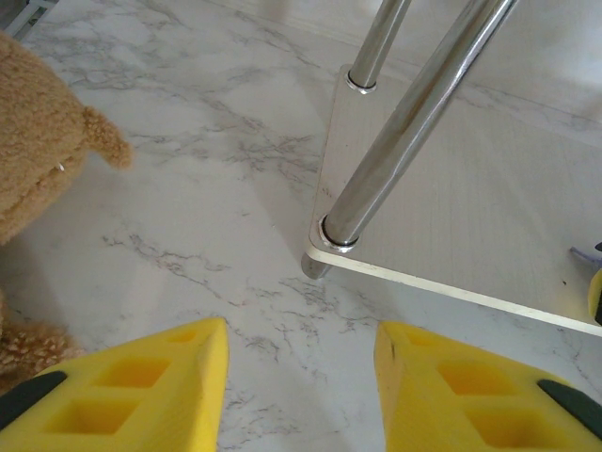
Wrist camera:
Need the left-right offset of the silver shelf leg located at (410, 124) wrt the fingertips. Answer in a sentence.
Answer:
That's 1.8 inches right.
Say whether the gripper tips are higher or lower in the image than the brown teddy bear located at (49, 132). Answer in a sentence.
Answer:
The gripper tips are lower in the image.
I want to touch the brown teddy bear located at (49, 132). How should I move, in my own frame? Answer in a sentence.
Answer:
Shift 6.2 inches left, 0.5 inches up and 6.0 inches forward.
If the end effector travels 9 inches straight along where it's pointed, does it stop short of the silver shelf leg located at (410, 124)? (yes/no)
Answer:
No.
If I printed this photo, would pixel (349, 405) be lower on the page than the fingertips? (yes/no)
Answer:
Yes.
